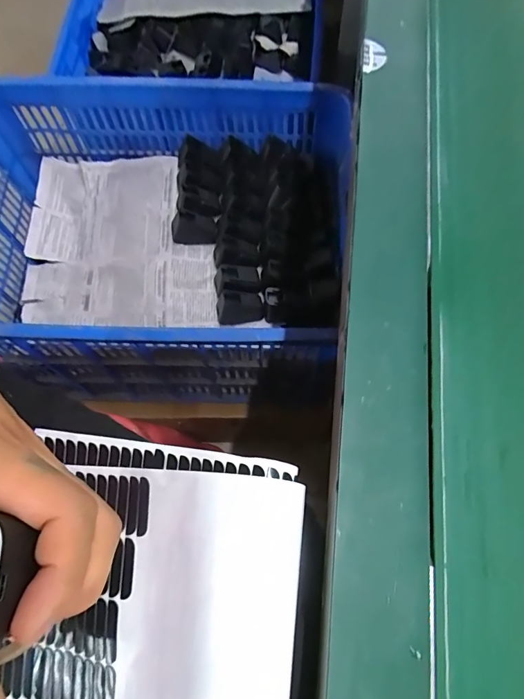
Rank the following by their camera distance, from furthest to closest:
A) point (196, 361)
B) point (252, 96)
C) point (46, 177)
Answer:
point (46, 177) → point (252, 96) → point (196, 361)

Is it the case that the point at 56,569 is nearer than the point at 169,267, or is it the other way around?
the point at 56,569

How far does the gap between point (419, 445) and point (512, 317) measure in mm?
1840

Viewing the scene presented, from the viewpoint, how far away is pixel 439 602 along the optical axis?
0.202 metres

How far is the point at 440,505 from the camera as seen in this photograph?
0.729ft

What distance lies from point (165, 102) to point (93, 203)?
0.193 meters

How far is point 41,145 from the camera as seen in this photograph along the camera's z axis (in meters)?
0.765

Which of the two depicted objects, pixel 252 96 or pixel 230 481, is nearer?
pixel 230 481

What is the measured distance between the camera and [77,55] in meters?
1.137

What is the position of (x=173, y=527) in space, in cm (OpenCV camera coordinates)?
(-5.3, 10.8, 23.5)

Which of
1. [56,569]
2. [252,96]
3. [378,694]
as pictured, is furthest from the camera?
[252,96]

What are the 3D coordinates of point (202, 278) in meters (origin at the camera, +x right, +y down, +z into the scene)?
(-0.092, -0.103, 0.666)

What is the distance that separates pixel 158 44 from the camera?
3.710 feet

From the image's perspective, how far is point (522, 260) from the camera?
1.660 meters

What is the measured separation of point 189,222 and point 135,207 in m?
0.106

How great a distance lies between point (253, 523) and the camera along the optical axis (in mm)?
218

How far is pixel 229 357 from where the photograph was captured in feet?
2.018

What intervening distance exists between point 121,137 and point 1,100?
176mm

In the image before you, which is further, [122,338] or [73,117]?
[73,117]

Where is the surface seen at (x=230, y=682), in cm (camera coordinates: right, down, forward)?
(-1.6, 17.2, 19.0)

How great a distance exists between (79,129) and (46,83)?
6.8cm

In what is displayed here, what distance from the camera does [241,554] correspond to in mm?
212

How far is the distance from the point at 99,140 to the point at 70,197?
10.9cm
